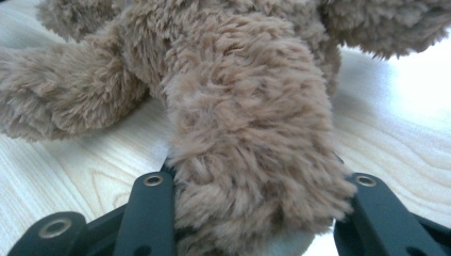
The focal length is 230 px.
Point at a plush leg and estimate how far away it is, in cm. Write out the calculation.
Location: (70, 90)
Endpoints: (59, 45), (79, 133)
Size in the image = √((79 - 59)² + (133 - 45)²) = 90 px
Real size ≈ 5.2 cm
Depth = focal length × real size / size in the image = 230 × 5.2 / 90 = 13.3 cm
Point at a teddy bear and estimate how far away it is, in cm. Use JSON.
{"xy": [234, 59], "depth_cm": 7.9}
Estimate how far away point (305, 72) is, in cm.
7.4
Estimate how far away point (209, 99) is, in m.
0.076
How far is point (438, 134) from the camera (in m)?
0.145
